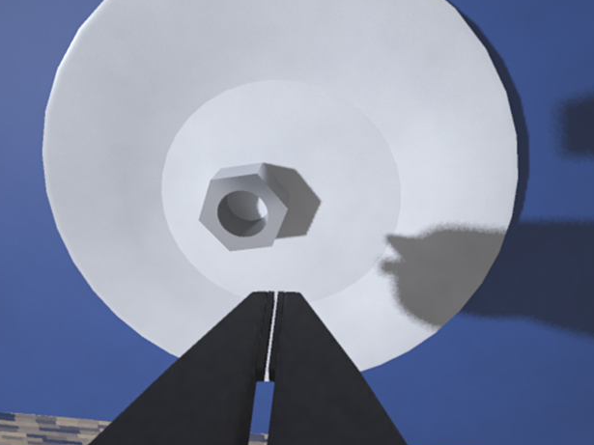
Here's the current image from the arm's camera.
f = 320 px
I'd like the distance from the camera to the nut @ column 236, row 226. Around 170 mm.
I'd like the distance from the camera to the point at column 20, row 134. Around 168 mm.
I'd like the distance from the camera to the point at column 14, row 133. Around 168 mm.
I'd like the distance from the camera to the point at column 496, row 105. Around 136 mm.
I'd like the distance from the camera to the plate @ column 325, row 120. Around 157 mm.
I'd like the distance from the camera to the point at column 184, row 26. Around 133 mm.
